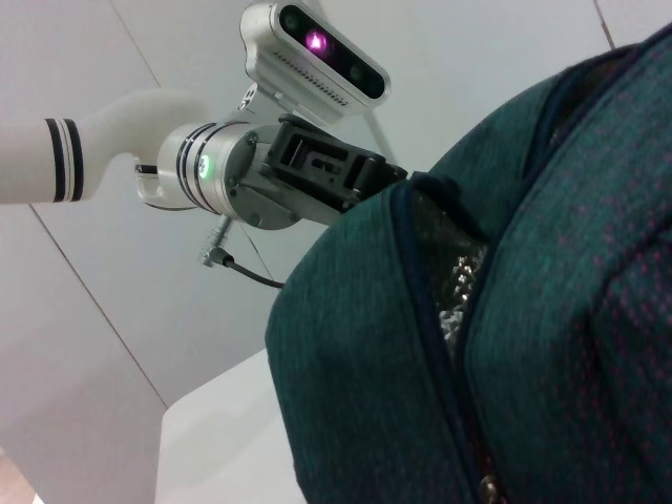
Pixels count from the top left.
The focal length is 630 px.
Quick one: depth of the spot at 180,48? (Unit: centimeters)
130.4 cm

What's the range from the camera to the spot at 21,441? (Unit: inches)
56.7 in

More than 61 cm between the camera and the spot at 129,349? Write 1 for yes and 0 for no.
1

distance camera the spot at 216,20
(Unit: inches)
51.3 in

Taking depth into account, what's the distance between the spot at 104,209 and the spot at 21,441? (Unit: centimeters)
56.7 cm

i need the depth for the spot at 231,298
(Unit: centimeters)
145.9 cm

